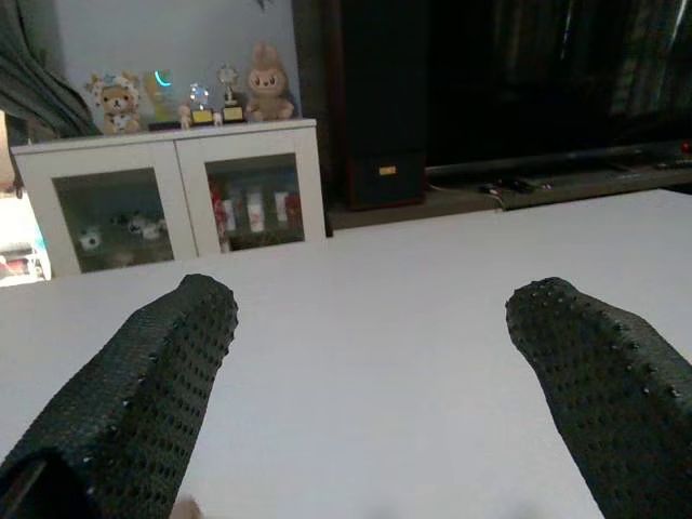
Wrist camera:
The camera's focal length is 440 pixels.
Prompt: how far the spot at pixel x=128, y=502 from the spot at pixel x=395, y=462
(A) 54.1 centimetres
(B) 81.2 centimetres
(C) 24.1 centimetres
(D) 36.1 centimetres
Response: C

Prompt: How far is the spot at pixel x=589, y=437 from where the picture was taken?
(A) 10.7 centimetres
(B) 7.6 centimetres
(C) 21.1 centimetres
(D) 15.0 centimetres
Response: B

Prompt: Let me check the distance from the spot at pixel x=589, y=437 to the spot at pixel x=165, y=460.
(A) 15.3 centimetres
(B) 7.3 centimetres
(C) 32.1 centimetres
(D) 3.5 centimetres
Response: B

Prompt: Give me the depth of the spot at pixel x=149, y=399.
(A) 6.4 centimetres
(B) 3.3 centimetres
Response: A

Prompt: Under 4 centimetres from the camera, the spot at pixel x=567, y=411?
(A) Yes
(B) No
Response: B

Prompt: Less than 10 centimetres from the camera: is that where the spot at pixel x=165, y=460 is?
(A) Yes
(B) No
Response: A

